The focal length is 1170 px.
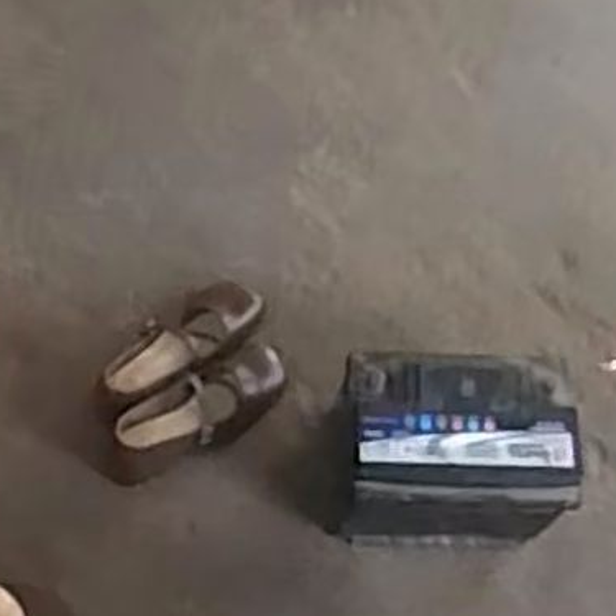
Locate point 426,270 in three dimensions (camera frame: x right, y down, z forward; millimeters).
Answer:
(141, -42, 1499)

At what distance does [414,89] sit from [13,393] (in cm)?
65.1

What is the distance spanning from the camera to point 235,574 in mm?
1306

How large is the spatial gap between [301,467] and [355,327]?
20.5 cm

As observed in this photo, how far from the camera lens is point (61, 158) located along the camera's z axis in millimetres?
1526

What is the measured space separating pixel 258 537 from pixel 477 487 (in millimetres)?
269

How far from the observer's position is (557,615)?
1304 millimetres

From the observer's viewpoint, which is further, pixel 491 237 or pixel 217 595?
pixel 491 237

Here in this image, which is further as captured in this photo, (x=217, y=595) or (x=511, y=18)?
(x=511, y=18)

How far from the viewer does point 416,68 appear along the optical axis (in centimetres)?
161.7

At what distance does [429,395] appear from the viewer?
4.009 feet

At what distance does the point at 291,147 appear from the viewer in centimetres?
157.5

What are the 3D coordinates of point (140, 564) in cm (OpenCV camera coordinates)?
(-18.8, 29.0, 130.1)

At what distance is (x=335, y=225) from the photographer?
152.7cm

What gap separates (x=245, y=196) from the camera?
152.6 centimetres

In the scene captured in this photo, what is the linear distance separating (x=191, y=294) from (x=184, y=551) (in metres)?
0.32

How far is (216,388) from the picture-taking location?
1358mm

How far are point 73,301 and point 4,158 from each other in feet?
0.73

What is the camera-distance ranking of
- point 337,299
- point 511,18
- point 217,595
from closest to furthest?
point 217,595
point 337,299
point 511,18

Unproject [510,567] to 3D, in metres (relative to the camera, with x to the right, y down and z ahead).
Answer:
(0.222, 0.288, 1.320)

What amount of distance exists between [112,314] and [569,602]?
2.059ft

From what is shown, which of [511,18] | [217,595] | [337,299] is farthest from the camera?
[511,18]
